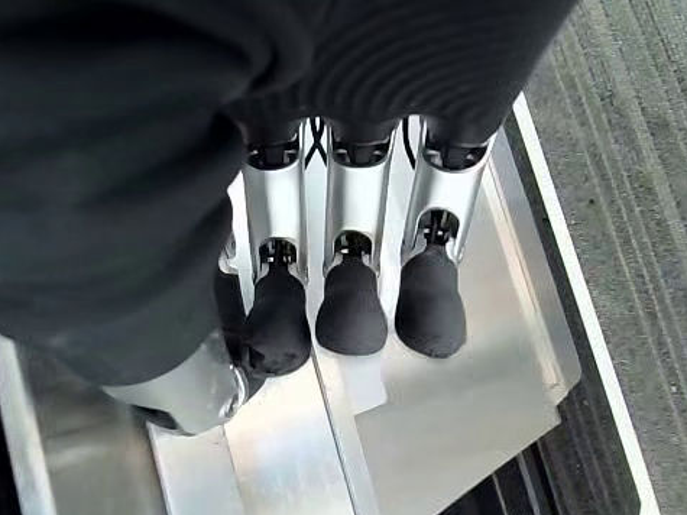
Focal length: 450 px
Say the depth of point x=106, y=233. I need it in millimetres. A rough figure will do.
Relative to the camera, point x=106, y=233 sits at a depth of 48 mm.
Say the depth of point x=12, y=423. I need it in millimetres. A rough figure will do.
Relative to the camera, point x=12, y=423 sits at a depth of 62 mm.
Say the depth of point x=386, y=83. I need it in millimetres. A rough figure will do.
Relative to the camera, point x=386, y=83 sits at a depth of 81 mm.
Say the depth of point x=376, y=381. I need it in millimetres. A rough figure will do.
Relative to the camera, point x=376, y=381 sits at a depth of 146 mm.
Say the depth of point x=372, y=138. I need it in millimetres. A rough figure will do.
Relative to the camera, point x=372, y=138 sits at a depth of 122 mm.
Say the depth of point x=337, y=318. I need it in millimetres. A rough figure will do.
Relative to the camera, point x=337, y=318 sits at a depth of 112 mm.
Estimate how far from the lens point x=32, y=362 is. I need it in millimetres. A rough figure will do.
The range from the camera to point x=32, y=362 is 68 mm.
